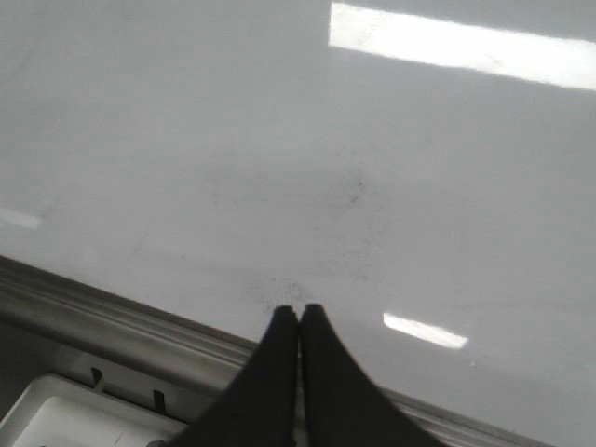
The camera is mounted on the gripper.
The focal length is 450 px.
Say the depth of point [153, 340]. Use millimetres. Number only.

193

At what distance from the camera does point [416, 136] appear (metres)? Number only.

0.182

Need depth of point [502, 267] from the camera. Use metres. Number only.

0.174

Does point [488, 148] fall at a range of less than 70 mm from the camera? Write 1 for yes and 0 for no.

0

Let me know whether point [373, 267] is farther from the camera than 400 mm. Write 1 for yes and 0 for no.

0

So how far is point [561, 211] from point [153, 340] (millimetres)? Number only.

170

